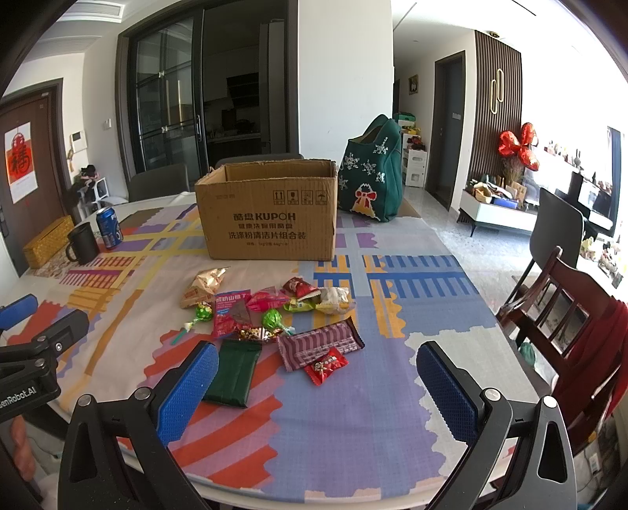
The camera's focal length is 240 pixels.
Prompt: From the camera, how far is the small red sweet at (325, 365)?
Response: 23.6cm.

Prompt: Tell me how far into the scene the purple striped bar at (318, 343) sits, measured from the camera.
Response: 26.4cm.

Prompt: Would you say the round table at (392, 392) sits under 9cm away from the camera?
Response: No.

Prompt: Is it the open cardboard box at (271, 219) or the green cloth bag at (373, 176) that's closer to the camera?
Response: The open cardboard box.

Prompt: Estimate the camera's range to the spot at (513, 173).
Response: 181.0cm.

